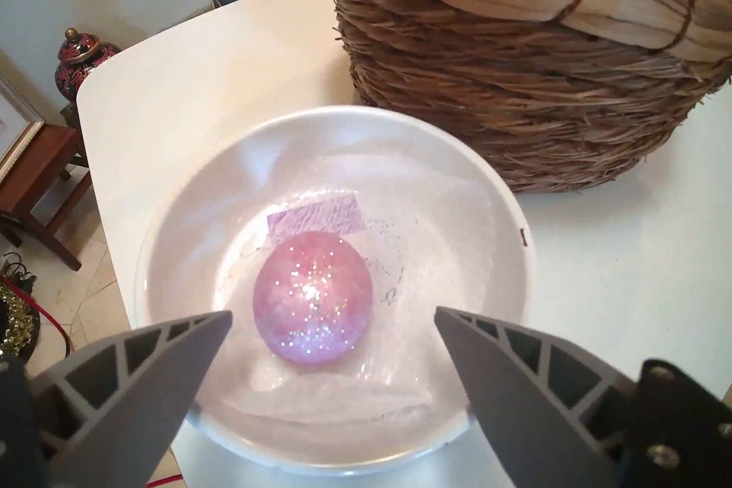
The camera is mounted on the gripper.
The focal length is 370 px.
Q1. width of the pink glitter egg?
1: 6.5 cm
2: 2.3 cm
3: 10.9 cm
4: 3.9 cm
A1. 4

Q2. Which is more close to camera, the shallow white bowl or the pink glitter egg?
1: the pink glitter egg
2: the shallow white bowl
A2. 1

